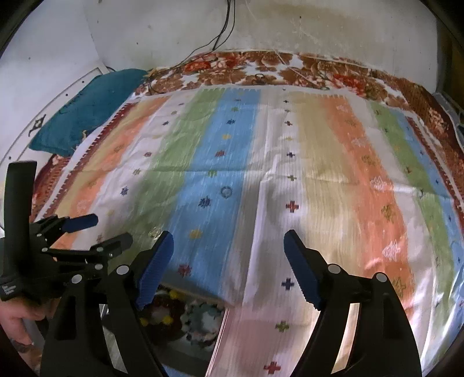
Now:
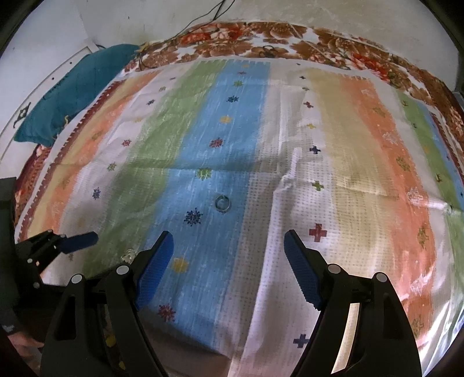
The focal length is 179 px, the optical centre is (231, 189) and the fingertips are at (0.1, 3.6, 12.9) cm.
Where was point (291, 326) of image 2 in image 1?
[279, 271]
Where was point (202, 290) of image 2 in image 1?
[212, 249]
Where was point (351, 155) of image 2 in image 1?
[320, 157]
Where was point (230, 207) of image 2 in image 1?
[231, 193]
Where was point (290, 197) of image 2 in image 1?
[271, 185]
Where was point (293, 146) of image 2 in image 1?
[275, 153]
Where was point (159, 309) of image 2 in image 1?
[178, 268]
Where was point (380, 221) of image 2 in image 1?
[343, 200]
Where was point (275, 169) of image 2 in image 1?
[261, 168]
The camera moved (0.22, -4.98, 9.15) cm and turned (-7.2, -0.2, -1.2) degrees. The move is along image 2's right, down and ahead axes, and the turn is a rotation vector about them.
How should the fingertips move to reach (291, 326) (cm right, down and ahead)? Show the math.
Same point in image 1: (279, 271)
Lens distortion: too large to triangulate
Estimated depth ~ 12.6 cm
Right of the camera ~ 5.7 cm
Down from the camera ~ 13.0 cm
From the fingertips = (right, down, depth) - fingertips = (5.7, 13.0, 12.6) - (0.1, 3.6, 12.9) = (5.6, 9.4, -0.3) cm
Is that point where the fingertips would close? no
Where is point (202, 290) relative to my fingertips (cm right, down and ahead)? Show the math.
Same point in image 1: (212, 249)
Lens distortion: too large to triangulate
Estimated depth ~ 16.0 cm
Right of the camera ~ -3.0 cm
Down from the camera ~ 10.3 cm
From the fingertips = (right, down, depth) - fingertips = (-3.0, 10.3, 16.0) - (0.1, 3.6, 12.9) = (-3.1, 6.7, 3.1) cm
Is that point where the fingertips would close? no
